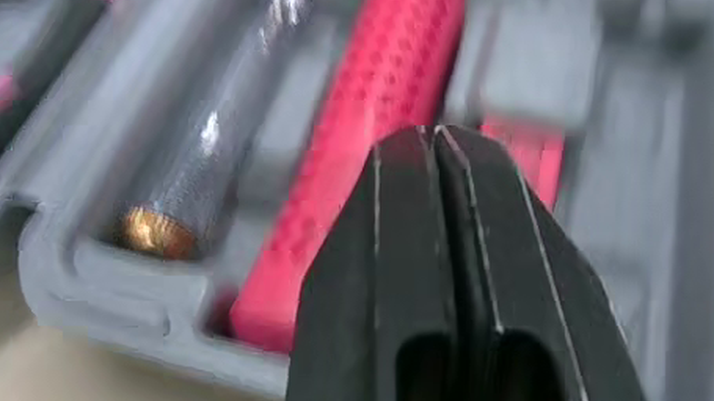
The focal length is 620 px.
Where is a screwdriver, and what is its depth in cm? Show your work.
Location: (388, 85)
Edges: (341, 61), (438, 103)
Apparent span = sqrt((438 - 341)^2 + (103 - 61)^2) = 106 px
Physical span ≈ 2.0 cm
Distance from the camera = focal length * physical span / apparent span = 620 * 2.0 / 106 = 11.7 cm
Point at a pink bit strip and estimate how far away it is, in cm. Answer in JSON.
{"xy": [0, 93], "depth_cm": 12.1}
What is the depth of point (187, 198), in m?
0.112
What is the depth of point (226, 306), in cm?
9.6
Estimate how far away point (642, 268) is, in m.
0.107
